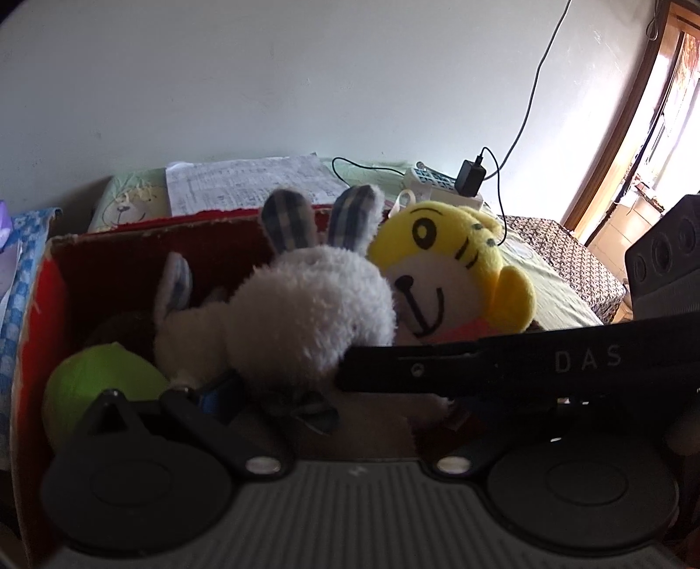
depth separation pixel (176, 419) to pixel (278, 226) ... 9.2cm
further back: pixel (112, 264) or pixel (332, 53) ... pixel (332, 53)
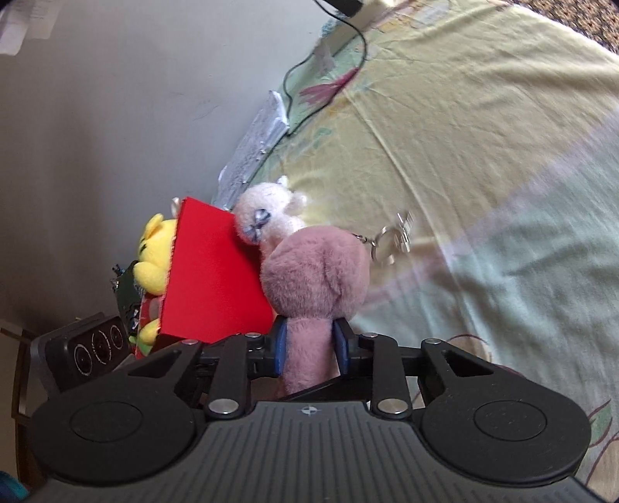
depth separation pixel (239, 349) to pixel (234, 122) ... 59.8cm
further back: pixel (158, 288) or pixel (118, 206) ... pixel (118, 206)
